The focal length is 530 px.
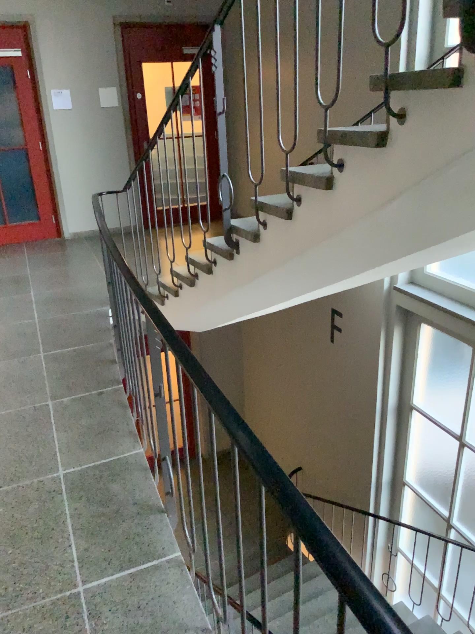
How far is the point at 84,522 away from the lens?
2092mm

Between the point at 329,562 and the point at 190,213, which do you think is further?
the point at 190,213

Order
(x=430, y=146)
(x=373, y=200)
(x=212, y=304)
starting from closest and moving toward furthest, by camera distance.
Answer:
(x=430, y=146), (x=373, y=200), (x=212, y=304)

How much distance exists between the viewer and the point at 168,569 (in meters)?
1.86

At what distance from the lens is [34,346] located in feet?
12.1

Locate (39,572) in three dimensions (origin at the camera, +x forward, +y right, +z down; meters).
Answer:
(1.88, -0.70, 0.94)

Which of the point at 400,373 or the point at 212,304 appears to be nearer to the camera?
the point at 212,304

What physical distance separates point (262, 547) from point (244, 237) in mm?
1856

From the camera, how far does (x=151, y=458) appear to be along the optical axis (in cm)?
234

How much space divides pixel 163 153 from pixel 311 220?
1.45m

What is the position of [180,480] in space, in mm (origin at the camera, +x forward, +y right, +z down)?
(1923, -204, 622)

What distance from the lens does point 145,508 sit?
215cm

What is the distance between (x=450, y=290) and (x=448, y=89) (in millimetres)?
3017

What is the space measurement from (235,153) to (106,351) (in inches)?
65.9

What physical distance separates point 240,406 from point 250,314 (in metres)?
1.60

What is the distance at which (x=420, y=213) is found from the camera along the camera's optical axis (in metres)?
1.75

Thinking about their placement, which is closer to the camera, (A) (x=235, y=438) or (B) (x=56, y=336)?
(A) (x=235, y=438)

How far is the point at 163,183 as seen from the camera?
10.8ft

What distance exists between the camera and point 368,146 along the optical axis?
1.71 meters

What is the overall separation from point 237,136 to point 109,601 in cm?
194

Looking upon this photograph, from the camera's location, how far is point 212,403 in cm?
122

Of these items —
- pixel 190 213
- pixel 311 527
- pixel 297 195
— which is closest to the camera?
pixel 311 527

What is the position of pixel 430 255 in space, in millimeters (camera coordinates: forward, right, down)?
(2273, 838, -237)
